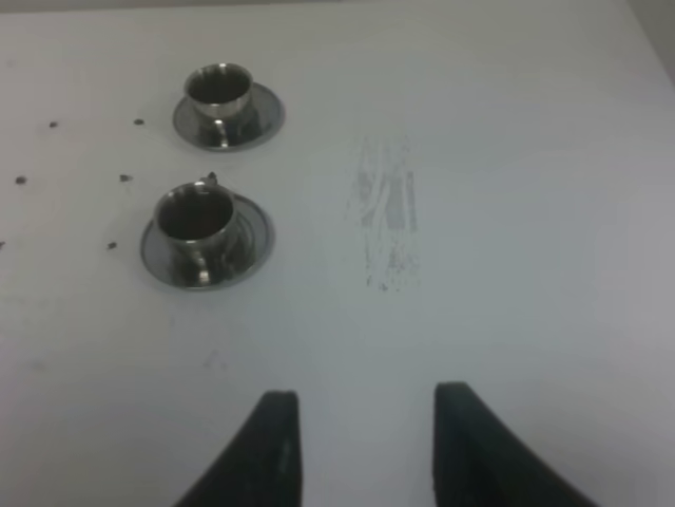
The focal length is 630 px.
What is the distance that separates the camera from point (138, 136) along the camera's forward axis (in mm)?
557

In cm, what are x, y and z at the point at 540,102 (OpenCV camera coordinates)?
(18.2, -13.8, 57.0)

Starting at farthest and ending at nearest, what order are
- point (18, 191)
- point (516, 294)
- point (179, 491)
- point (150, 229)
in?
point (18, 191) → point (150, 229) → point (516, 294) → point (179, 491)

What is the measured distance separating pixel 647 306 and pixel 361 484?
22.6cm

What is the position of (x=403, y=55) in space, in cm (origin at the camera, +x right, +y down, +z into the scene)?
(6.6, -19.7, 62.4)

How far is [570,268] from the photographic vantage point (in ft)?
1.477

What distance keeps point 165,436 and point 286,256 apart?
152 mm

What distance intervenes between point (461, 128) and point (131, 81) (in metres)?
0.313

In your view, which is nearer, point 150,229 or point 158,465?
point 158,465

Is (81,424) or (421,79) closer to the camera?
(81,424)

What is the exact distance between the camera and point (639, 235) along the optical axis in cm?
46.8

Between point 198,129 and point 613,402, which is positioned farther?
point 198,129

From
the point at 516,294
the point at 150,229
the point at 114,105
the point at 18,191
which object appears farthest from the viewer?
the point at 114,105

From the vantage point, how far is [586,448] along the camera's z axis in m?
0.367

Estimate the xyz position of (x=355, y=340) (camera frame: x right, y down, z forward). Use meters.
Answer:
(0.014, 0.054, 0.417)

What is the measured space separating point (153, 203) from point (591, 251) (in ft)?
1.092

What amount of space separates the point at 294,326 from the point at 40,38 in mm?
453

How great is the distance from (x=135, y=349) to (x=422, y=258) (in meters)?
0.207

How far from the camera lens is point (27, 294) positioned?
1.477ft

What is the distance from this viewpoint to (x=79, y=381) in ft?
1.326

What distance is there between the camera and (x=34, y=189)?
1.699 feet

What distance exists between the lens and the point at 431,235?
47.5cm

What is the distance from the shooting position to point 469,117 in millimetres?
561
